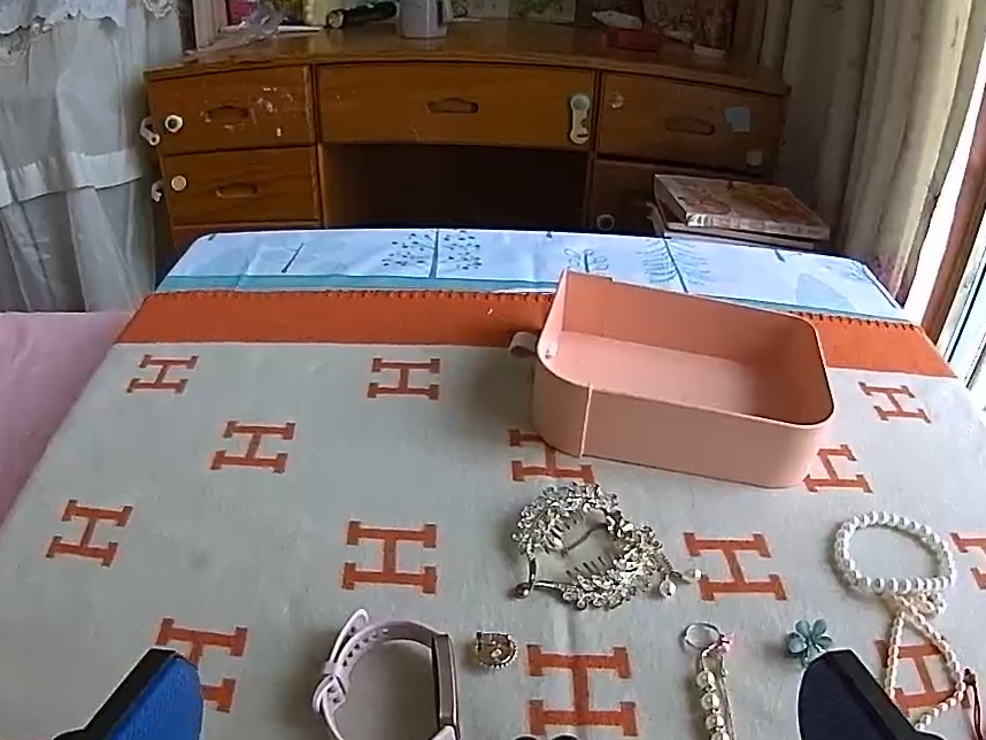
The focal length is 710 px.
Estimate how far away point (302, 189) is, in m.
1.231
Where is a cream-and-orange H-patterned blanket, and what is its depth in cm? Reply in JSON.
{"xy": [292, 507], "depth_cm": 36.5}
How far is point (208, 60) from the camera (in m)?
1.084
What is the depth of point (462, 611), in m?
0.319
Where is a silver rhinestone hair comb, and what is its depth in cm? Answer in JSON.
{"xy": [591, 559], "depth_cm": 34.4}
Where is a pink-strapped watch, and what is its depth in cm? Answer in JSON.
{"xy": [390, 691], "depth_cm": 28.7}
